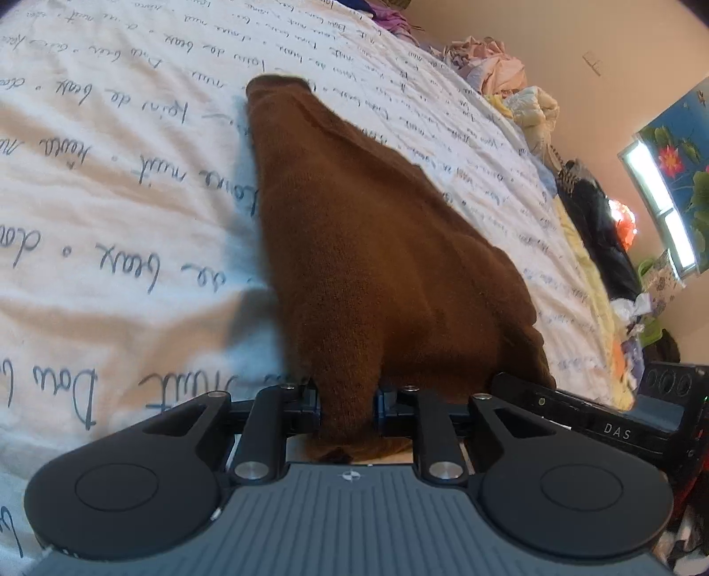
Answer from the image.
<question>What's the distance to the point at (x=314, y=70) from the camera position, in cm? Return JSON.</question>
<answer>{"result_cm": 33.3}</answer>
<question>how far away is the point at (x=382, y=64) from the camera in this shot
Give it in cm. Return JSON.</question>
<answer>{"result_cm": 47.8}</answer>
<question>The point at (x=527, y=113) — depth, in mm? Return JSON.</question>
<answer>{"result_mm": 782}</answer>
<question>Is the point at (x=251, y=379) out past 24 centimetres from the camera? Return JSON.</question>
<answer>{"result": false}</answer>
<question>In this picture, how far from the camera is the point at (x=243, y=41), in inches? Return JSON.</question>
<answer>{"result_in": 11.1}</answer>
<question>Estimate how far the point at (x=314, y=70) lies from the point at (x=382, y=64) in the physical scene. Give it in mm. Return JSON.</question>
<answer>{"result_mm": 223}</answer>
